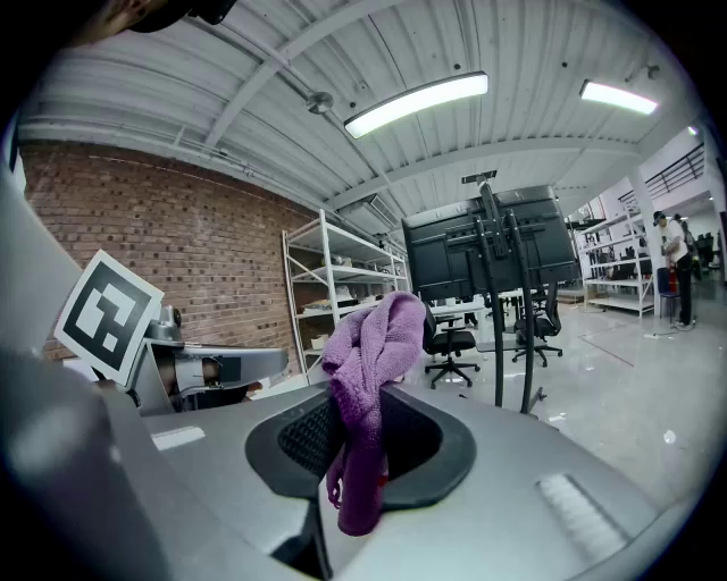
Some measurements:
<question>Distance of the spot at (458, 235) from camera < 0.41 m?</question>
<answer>No</answer>
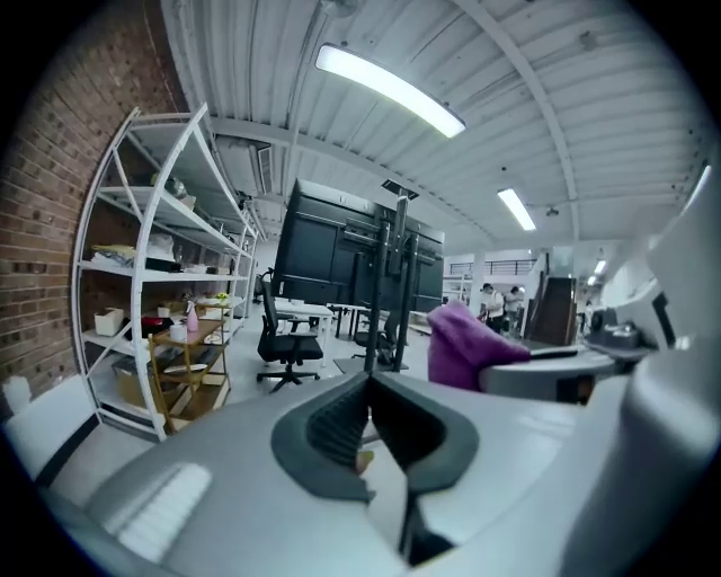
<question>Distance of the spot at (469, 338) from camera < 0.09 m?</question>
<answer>No</answer>
